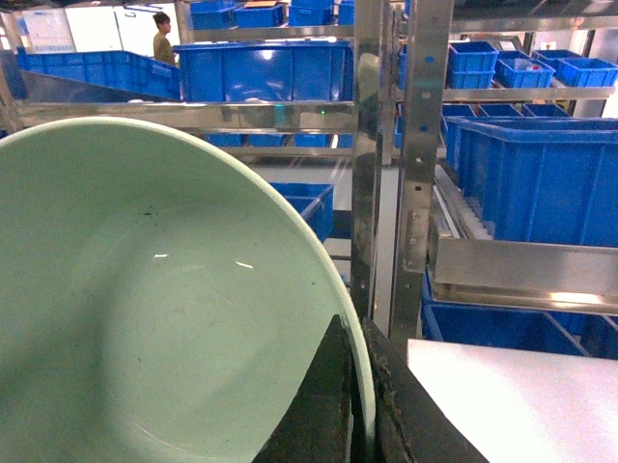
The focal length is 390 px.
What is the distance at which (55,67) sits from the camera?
3.628 feet

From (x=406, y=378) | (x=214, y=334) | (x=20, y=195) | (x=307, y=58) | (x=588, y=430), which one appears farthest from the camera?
(x=307, y=58)

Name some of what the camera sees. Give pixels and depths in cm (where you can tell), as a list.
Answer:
- white table (521, 399): 54.7 cm
- green bowl (146, 309): 12.7 cm
- person (163, 40)

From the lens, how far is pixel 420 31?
0.57 meters

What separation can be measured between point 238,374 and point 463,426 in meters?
0.49

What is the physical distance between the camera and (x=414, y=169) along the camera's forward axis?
66.9 cm

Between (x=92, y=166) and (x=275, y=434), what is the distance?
74mm

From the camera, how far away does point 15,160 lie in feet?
0.28

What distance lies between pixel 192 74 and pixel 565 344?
1.19m

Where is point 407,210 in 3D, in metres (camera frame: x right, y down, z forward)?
(0.164, -0.055, 0.703)

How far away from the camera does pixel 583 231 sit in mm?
540

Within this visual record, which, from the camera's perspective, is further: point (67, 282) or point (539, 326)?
point (539, 326)

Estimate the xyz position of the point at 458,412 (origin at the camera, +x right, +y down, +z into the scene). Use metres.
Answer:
(0.195, 0.235, 0.533)

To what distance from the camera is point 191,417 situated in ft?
0.41

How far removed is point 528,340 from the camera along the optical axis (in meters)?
1.08

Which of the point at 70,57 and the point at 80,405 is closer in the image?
the point at 80,405

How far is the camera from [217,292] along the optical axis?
0.402 ft

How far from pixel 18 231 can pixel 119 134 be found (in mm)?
58
